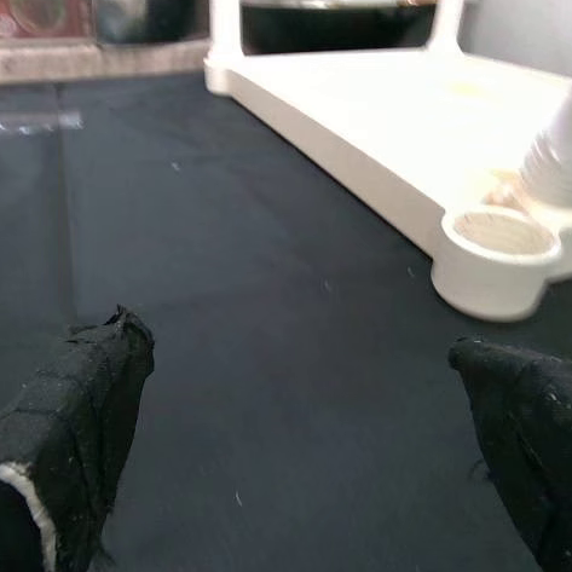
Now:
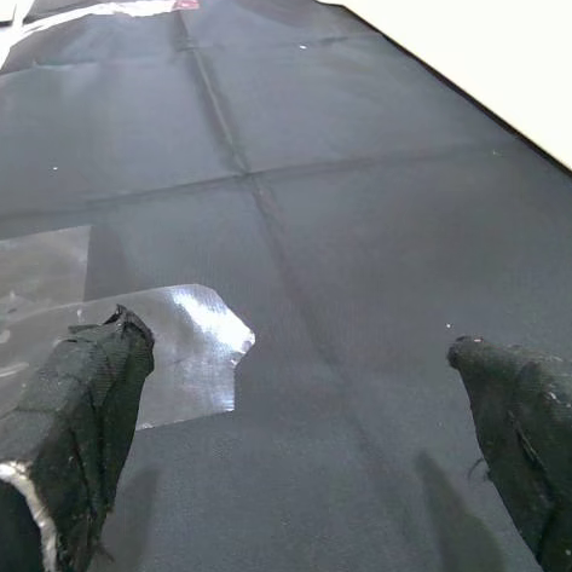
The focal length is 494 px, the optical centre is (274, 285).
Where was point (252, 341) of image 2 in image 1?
hidden
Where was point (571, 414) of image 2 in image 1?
on the gripper
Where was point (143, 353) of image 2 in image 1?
on the gripper
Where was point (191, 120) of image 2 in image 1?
[44, 255]
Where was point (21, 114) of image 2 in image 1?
out of view
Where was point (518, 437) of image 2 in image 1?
on the gripper
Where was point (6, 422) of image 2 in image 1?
on the gripper
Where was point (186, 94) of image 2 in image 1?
[46, 224]
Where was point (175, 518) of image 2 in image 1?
out of view
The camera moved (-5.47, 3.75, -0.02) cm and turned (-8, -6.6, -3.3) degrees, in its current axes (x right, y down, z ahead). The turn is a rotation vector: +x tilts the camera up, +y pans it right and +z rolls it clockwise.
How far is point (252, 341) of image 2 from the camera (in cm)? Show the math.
Match in image 1: hidden, so can't triangulate
Estimated depth: about 19.5 cm
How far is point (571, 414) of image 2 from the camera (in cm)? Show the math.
Match in image 1: it moves with the camera, so can't triangulate
Estimated depth: about 6.7 cm
